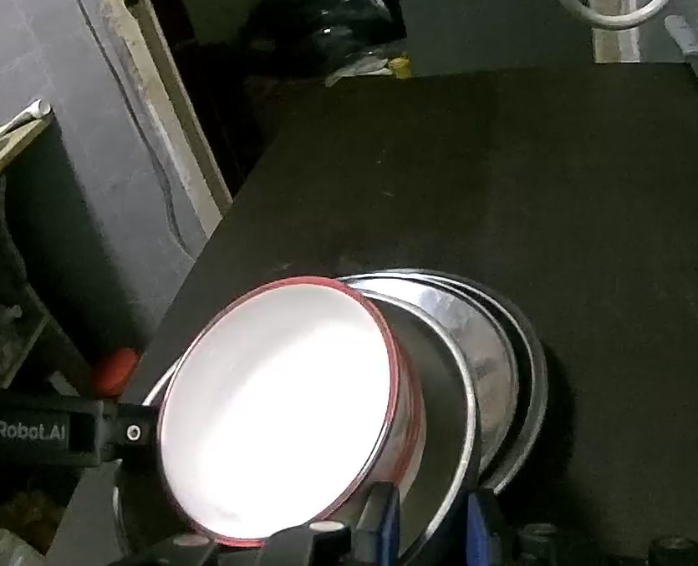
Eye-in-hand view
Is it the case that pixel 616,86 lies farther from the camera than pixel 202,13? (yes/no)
no
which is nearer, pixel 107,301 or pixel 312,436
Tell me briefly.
Pixel 312,436 is closer to the camera.
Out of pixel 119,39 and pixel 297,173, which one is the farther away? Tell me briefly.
Pixel 119,39 sits farther back.
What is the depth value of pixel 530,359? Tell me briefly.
Pixel 530,359 sits about 0.262 m away.
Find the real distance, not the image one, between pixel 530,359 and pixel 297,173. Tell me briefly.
Around 0.318 m.
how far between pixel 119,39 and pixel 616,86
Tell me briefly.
They're about 0.779 m apart.
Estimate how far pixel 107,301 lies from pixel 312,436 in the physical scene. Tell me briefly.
Looks like 1.295 m.
